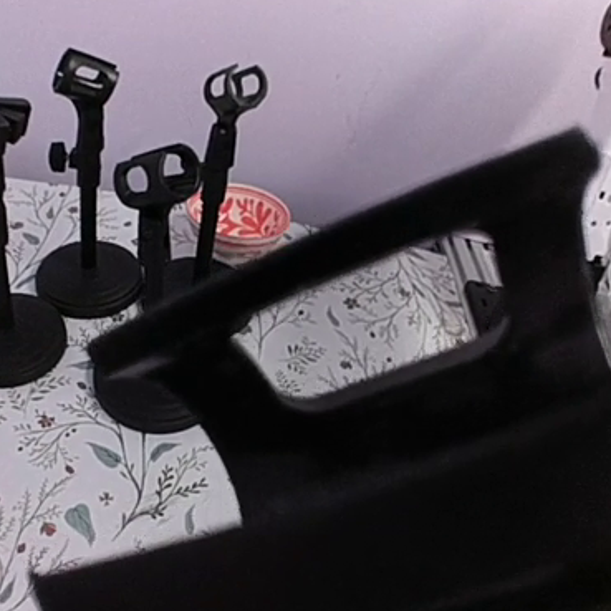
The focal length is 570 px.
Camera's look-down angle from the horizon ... 38 degrees
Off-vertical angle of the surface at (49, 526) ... 90 degrees
